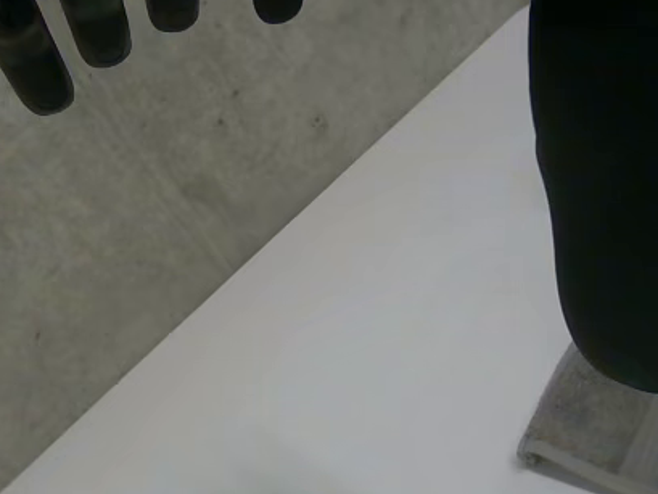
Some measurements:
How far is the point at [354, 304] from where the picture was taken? roughly 580mm
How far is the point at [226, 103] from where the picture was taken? roughly 736mm
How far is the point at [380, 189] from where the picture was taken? roughly 741mm
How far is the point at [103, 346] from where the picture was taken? roughly 681mm
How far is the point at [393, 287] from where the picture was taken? roughly 570mm
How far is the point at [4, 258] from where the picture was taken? roughly 614mm
